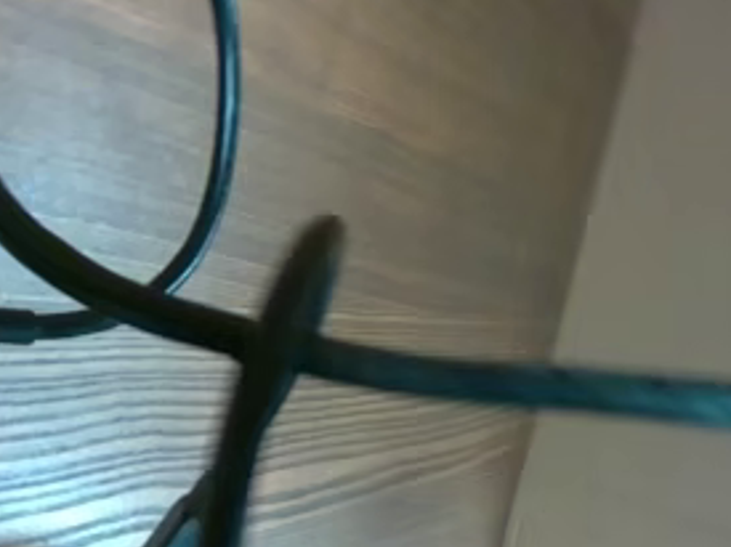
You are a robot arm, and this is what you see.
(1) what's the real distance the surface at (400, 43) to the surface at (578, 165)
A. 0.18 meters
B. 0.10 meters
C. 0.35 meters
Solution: C.
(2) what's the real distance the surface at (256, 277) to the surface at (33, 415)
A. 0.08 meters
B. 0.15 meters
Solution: B.
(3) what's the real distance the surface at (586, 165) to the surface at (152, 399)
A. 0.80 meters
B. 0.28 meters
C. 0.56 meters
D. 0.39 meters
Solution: C.
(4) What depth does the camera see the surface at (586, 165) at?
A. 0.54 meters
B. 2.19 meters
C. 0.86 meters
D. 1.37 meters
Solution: C.
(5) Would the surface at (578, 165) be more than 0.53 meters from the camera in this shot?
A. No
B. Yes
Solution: B.
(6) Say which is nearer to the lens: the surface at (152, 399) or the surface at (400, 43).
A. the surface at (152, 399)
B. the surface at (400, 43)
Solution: A.
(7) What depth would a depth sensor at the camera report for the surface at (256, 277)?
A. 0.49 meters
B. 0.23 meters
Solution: A.
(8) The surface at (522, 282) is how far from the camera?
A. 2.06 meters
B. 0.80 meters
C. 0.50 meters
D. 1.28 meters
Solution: B.
